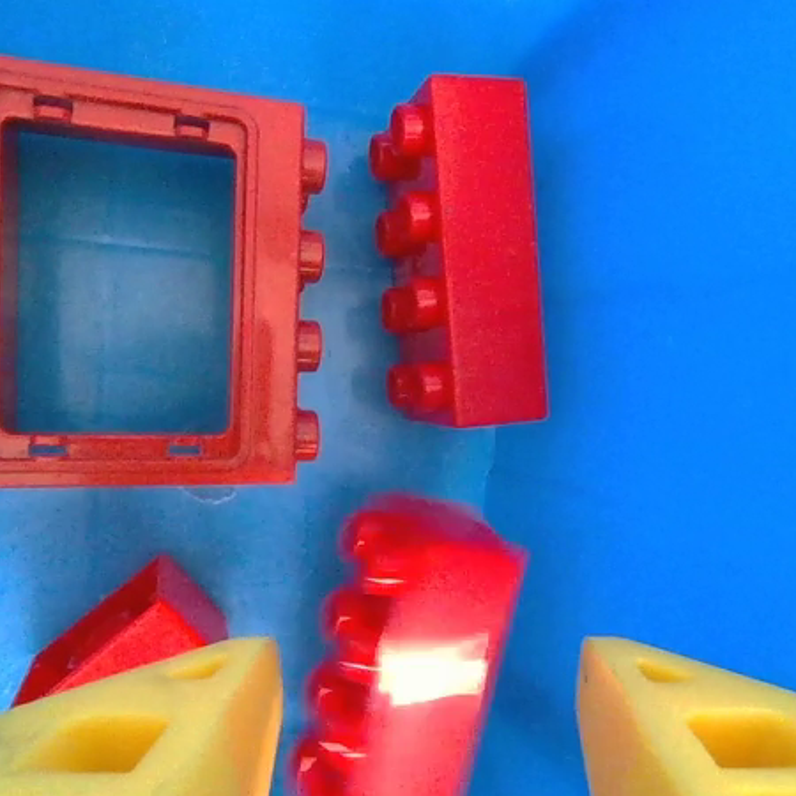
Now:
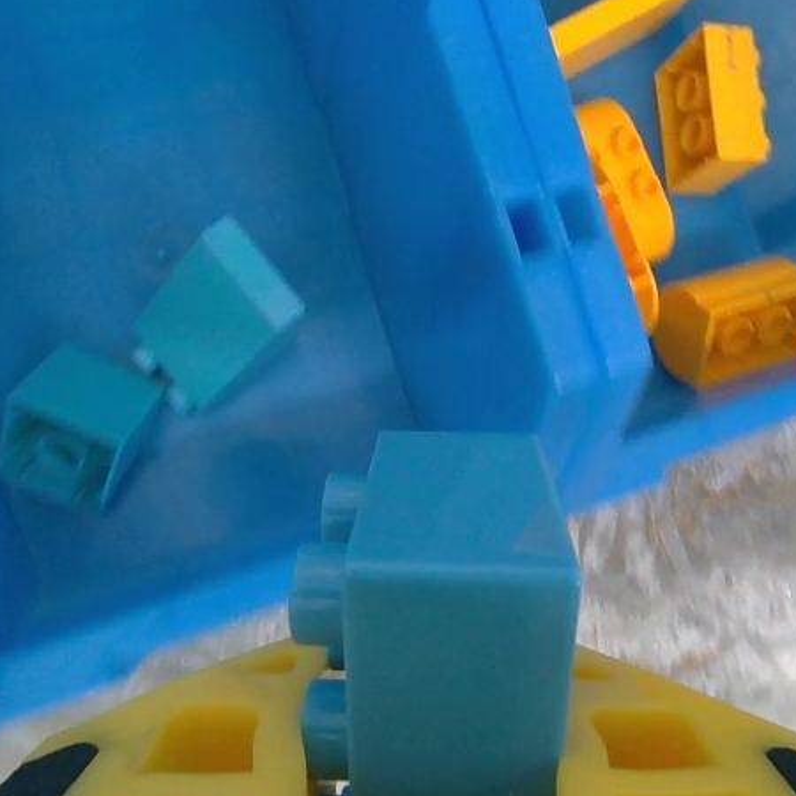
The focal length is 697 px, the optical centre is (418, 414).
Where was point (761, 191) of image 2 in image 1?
out of view
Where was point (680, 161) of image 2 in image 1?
out of view
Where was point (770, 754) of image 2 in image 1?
on the gripper
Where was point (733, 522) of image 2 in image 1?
out of view
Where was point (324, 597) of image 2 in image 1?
moved
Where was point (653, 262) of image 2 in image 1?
out of view
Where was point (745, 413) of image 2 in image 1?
out of view
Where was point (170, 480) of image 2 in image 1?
hidden
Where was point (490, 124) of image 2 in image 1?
out of view
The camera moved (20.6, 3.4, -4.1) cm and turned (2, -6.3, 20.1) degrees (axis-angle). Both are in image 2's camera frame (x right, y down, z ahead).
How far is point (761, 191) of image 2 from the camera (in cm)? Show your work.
Match in image 1: out of view, so can't triangulate
Depth by eye ≈ 25.7 cm
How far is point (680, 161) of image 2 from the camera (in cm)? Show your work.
Match in image 1: out of view, so can't triangulate
Depth by eye ≈ 25.8 cm
